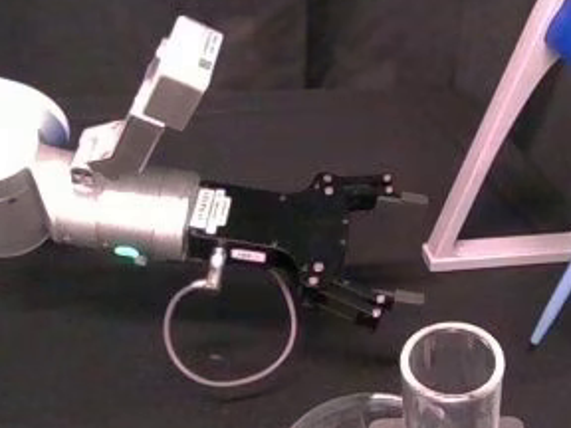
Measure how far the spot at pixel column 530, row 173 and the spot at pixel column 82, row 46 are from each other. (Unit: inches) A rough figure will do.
19 inches.

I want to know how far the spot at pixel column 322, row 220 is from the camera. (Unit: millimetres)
495 millimetres.

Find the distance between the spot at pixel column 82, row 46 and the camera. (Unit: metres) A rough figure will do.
0.86 metres.

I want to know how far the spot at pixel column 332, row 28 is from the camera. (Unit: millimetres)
892 millimetres.

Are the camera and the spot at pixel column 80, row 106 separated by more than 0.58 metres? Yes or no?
Yes.

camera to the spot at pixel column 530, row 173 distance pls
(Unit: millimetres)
770 millimetres.

